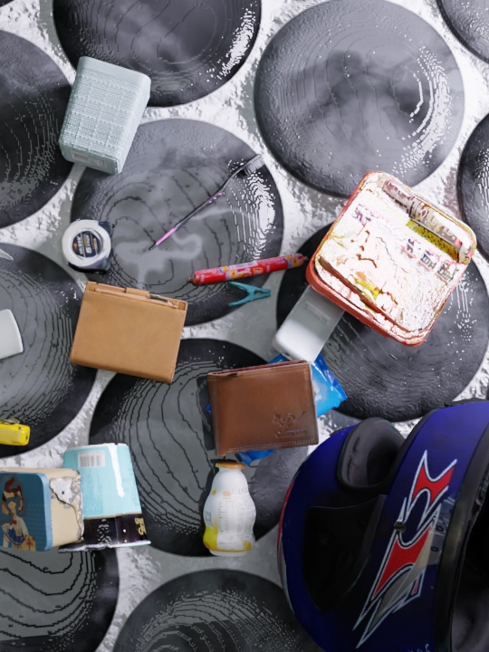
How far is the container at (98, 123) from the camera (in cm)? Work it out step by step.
Endpoints: (118, 65), (87, 167)
True size ≈ 13.1 cm
Size in the image = √((118 - 87)² + (167 - 65)²) = 107 px
Focal length ≈ 830 px
Depth = focal length · true size / size in the image = 830 · 13.1 / 107 = 101.6 cm
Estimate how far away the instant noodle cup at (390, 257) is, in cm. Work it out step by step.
Endpoints: (332, 223), (449, 297)
True size ≈ 16.8 cm
Size in the image = √((449 - 332)² + (297 - 223)²) = 138 px
Depth = focal length · true size / size in the image = 830 · 16.8 / 138 = 101.0 cm
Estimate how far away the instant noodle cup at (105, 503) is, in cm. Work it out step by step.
Endpoints: (104, 443), (104, 548)
True size ≈ 12.4 cm
Size in the image = 548 - 443 = 105 px
Depth = focal length · true size / size in the image = 830 · 12.4 / 105 = 98.0 cm
